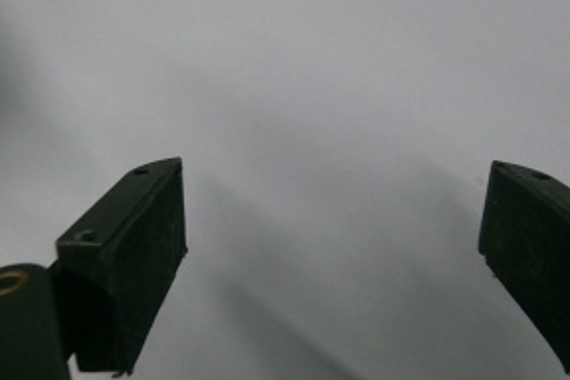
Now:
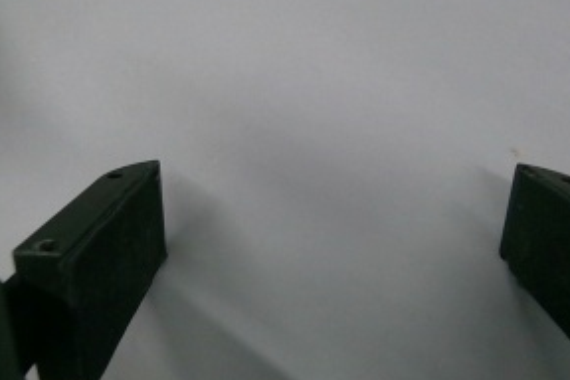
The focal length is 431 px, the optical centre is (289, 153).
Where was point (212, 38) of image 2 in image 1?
[219, 67]
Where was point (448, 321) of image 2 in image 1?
[411, 325]
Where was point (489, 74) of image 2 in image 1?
[463, 107]
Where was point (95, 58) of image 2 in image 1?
[116, 83]
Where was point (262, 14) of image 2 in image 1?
[264, 45]
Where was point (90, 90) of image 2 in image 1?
[111, 113]
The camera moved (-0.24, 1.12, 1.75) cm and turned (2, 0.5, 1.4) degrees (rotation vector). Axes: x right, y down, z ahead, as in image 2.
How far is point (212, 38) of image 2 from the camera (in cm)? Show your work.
In image 1: (219, 67)
Lens distortion: small
With the camera's turn undone = (219, 67) rotated by (-2, -0.5, -1.4) degrees = (214, 84)
Shift in y = 84 - 38 = 46 px
Pixels from centre = 84 - 153 = -69 px
Depth = (focal length × move down - pixels from centre × move ahead) / shift = (431 × 1.12 - (-69) × 1.75) / 46 = (482.72 - (-120.75)) / 46 = 603.47 / 46 = 13.1 cm
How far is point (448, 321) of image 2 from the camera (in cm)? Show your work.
In image 1: (411, 325)
Lens distortion: small
With the camera's turn undone = (411, 325) rotated by (-2, -0.5, -1.4) degrees = (413, 339)
Shift in x = 413 - 448 = -35 px
Pixels from centre = 413 - 289 = 124 px
Depth = (focal length × move right - pixels from centre × move ahead) / shift = (431 × (-0.24) - 124 × 1.75) / (-35) = (-103.44 - 217) / (-35) = -320.44 / (-35) = 9.2 cm
